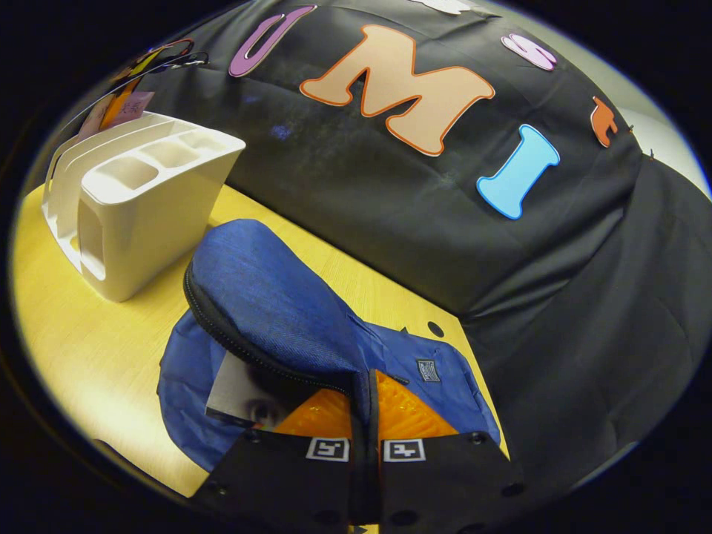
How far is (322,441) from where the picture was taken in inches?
2.51

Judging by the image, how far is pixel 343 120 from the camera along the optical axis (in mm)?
444

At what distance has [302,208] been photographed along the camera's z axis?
1.865 feet

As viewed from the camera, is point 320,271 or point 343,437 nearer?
point 343,437

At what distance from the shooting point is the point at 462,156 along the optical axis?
46.9 centimetres

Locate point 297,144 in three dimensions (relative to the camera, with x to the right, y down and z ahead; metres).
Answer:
(-0.141, -0.329, 0.481)

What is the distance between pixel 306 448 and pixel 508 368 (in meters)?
0.949

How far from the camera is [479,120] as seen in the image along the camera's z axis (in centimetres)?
40.6

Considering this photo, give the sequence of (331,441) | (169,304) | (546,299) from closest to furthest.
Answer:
(331,441), (169,304), (546,299)

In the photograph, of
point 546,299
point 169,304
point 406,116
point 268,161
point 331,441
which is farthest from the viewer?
point 546,299

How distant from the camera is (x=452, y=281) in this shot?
649mm

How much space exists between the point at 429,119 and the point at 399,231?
32.8cm

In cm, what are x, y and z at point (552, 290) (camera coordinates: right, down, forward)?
(69.3, 8.7, 62.4)

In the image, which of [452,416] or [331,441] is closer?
[331,441]

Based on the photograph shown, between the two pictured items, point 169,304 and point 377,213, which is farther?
point 377,213

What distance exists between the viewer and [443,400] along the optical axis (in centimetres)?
26.5

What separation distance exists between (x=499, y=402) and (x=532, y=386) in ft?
0.534

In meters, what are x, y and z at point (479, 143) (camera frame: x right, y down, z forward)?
(0.290, -0.342, 0.443)

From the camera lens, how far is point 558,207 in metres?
0.491

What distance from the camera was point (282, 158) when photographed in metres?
0.502

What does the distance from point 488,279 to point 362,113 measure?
0.618 m

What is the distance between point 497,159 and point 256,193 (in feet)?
2.026

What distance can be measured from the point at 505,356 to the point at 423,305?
0.478m
